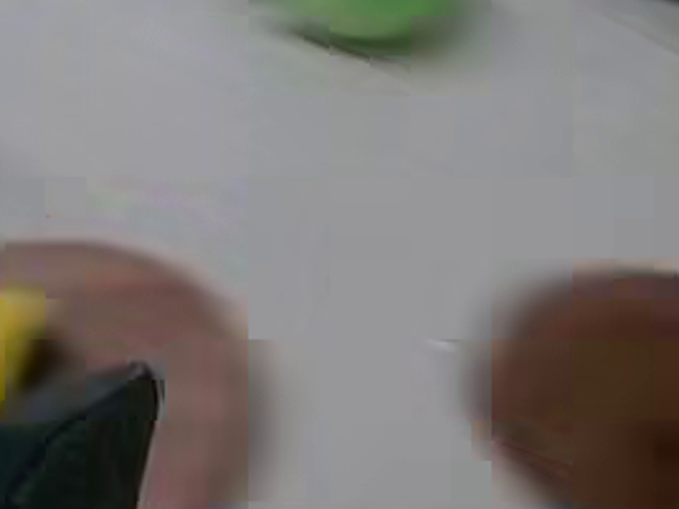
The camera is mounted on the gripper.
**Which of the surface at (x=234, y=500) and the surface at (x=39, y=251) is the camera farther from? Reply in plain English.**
The surface at (x=39, y=251).

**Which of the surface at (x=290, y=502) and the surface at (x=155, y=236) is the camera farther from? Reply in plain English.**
The surface at (x=155, y=236).

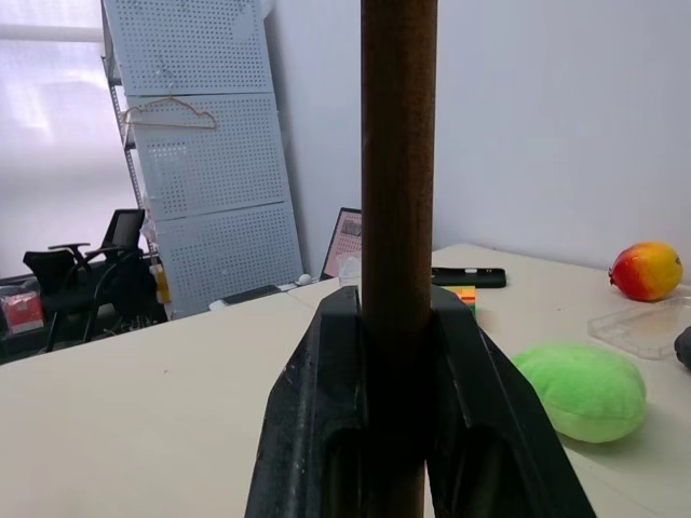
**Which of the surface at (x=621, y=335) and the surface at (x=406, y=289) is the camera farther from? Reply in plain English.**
The surface at (x=621, y=335).

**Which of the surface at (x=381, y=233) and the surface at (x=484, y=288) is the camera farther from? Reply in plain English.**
The surface at (x=484, y=288).

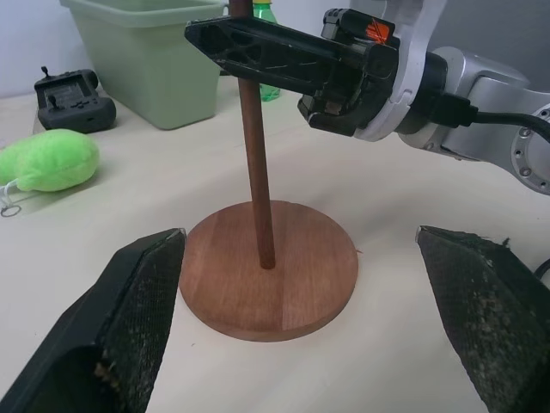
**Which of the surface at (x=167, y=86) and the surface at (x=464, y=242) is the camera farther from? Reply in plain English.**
The surface at (x=167, y=86).

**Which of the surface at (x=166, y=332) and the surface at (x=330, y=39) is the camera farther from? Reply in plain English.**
The surface at (x=330, y=39).

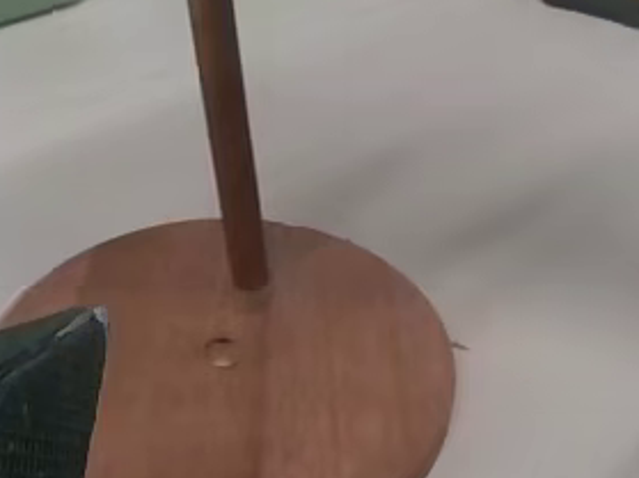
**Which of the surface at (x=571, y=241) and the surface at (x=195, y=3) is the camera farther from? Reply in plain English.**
The surface at (x=571, y=241).

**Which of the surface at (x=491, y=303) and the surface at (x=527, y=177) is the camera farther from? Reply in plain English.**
The surface at (x=527, y=177).

